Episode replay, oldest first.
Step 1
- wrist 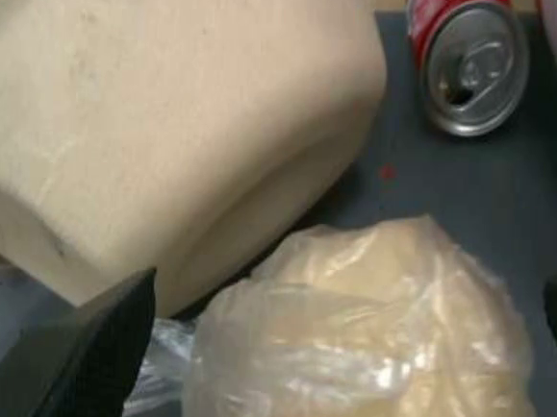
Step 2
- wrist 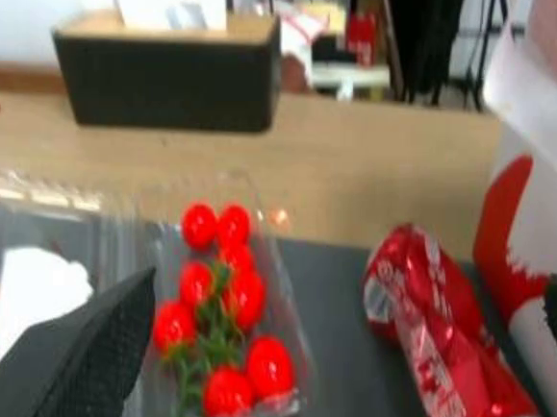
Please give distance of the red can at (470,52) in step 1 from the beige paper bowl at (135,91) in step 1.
approximately 0.173 m
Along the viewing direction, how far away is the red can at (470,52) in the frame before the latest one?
approximately 0.236 m
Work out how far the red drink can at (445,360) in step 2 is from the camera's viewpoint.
approximately 0.233 m
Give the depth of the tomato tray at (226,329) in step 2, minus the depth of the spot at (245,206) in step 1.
0.134 m
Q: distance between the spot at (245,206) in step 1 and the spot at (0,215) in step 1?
approximately 0.078 m
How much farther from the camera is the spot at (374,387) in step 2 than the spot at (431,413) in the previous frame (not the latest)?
0.197 m
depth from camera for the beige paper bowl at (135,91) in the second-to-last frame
approximately 0.138 m
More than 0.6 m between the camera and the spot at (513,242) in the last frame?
no
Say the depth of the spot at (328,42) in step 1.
approximately 0.169 m
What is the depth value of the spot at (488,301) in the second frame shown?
approximately 0.331 m
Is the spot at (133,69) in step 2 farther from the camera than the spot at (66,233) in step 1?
yes
